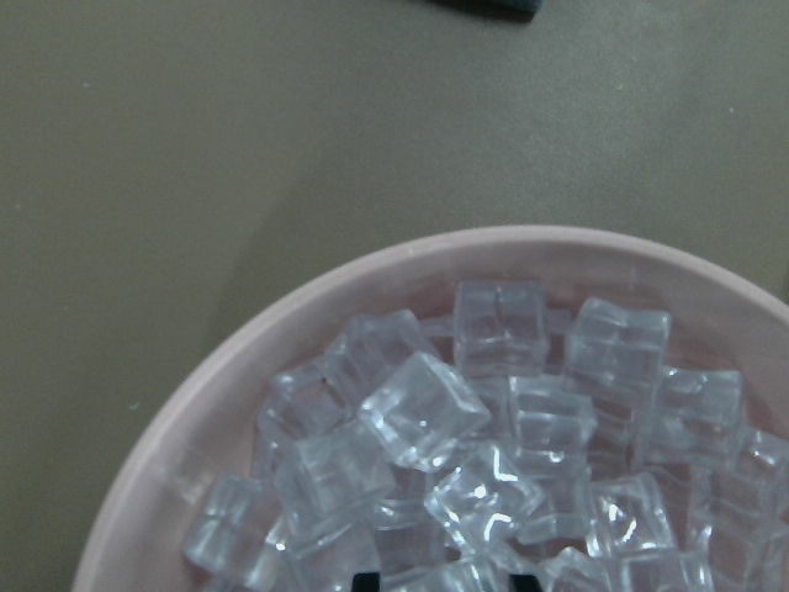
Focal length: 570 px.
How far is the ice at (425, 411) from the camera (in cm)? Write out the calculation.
Actual span ≈ 2.7 cm
Edge pixels: (386, 449), (462, 377)
Apparent span = √((462 - 386)² + (449 - 377)²) = 105 px
Distance = focal length × actual span / apparent span = 570 × 2.7 / 105 = 14.7 cm
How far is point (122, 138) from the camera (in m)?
0.220
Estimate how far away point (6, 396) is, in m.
0.212
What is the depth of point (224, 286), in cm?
21.8
